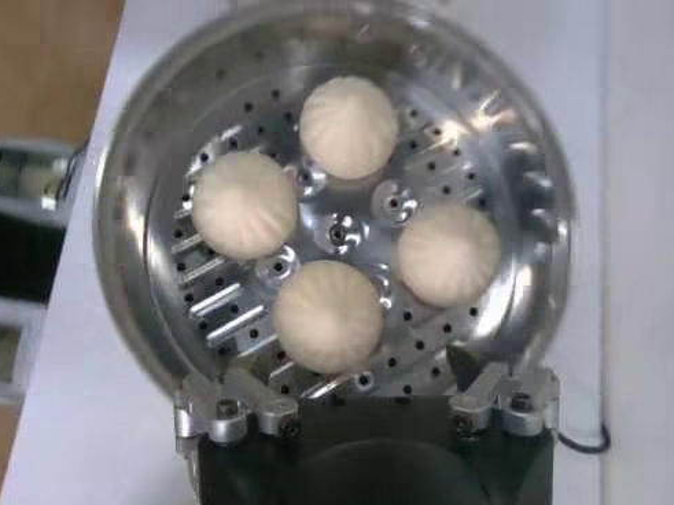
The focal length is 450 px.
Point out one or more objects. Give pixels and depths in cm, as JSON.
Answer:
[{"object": "tray", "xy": [337, 235], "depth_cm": 34.6}, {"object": "baozi", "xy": [347, 126], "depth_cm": 31.6}]

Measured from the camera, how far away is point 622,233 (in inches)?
19.97

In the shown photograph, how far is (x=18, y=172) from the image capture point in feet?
3.590

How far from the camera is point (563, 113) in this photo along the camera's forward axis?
55.0cm

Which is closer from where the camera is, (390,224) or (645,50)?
(390,224)

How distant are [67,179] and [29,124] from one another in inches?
11.04

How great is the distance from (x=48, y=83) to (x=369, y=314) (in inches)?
52.60

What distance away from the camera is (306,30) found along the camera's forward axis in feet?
1.090

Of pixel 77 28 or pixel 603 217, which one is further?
pixel 77 28

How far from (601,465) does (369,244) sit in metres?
0.361

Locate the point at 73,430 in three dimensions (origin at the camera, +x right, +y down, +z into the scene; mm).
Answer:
(-260, 176, 448)

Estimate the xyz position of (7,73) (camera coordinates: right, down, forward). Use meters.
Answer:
(-0.883, -0.480, 1.237)

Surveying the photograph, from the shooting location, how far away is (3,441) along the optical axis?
1.098 metres

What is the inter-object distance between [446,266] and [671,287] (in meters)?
0.359

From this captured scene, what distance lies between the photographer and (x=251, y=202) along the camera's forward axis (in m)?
0.306

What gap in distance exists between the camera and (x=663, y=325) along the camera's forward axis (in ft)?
1.595

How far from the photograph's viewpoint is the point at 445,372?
0.328 m
